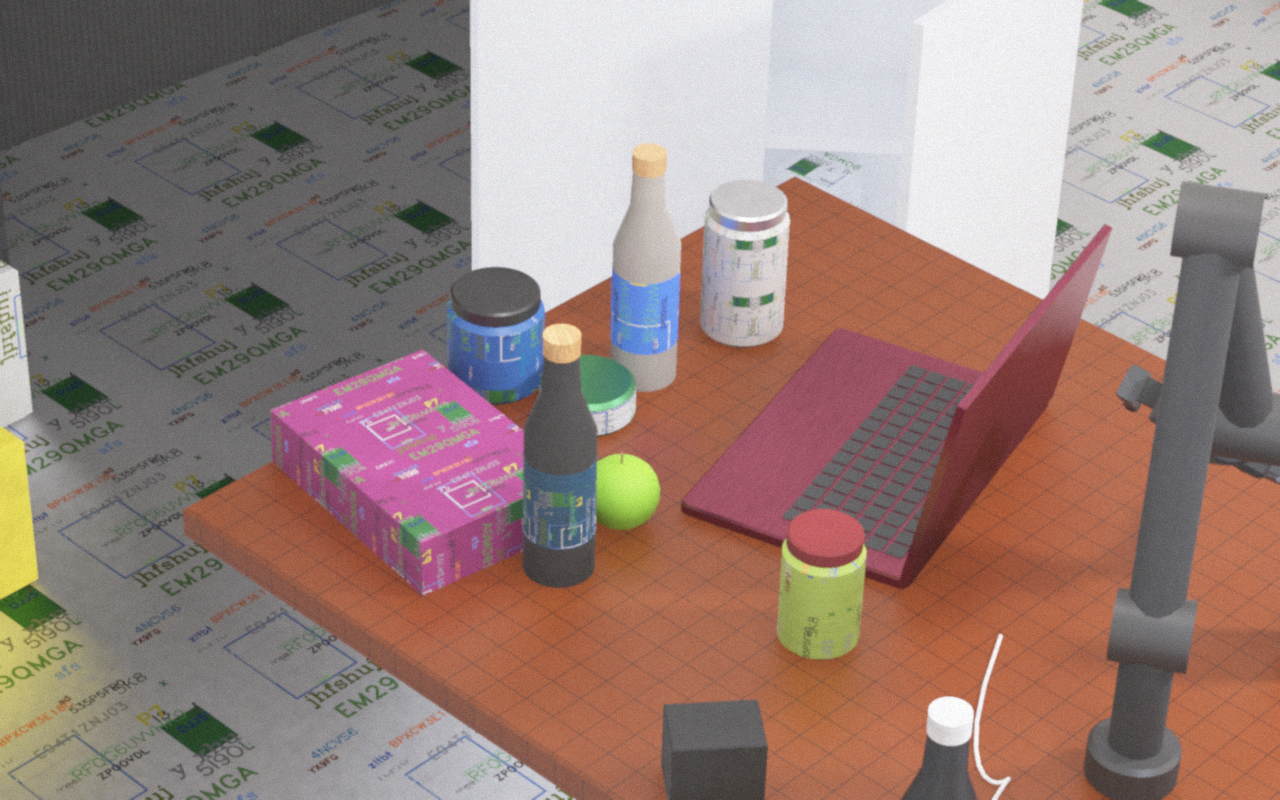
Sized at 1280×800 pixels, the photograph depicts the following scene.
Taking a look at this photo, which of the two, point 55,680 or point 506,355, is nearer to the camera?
point 506,355

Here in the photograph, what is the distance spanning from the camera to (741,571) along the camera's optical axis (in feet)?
8.603

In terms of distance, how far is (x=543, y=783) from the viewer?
11.801ft

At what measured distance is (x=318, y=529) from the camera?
2.654 metres

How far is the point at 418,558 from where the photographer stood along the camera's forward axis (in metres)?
2.566

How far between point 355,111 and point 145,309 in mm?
610

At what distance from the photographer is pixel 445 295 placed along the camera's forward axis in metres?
4.416

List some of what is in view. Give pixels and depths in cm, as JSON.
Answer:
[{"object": "box", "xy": [410, 468], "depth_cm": 263.4}, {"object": "laptop", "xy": [892, 435], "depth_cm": 276.4}]

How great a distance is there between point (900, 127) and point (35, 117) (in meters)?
1.636

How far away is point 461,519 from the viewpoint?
257.9cm

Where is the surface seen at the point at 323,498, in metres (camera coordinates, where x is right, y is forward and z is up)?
(-0.267, 2.672, -0.083)

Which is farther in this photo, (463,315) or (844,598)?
(463,315)

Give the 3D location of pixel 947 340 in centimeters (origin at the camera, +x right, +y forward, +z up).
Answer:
(28.3, 291.1, 5.5)

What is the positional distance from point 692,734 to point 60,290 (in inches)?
88.44

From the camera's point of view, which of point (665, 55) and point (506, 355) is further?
point (665, 55)

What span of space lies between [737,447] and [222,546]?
17.79 inches

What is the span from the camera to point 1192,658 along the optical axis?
254.5 centimetres

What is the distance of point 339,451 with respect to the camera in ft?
8.697
